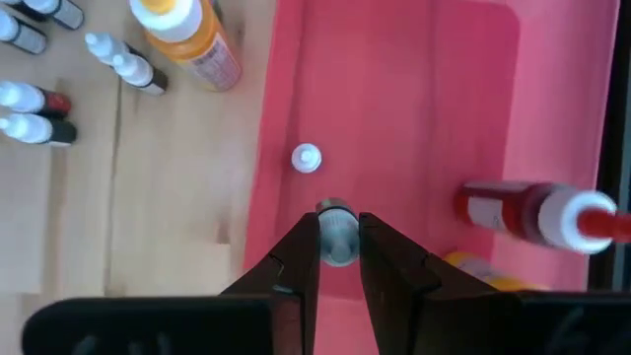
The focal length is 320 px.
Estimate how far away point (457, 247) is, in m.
0.239
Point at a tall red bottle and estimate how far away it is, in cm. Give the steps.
Position in the image: (537, 216)
Opposite edges: (537, 242), (550, 183)
Size in the image = √((550 - 537)² + (242 - 183)²) = 60 px
True size ≈ 3.0 cm
Depth = focal length · true size / size in the image = 320 · 3.0 / 60 = 16.0 cm
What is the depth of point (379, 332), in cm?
8.4
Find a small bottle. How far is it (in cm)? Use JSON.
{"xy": [335, 234], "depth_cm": 10.5}
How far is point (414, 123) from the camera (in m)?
0.237
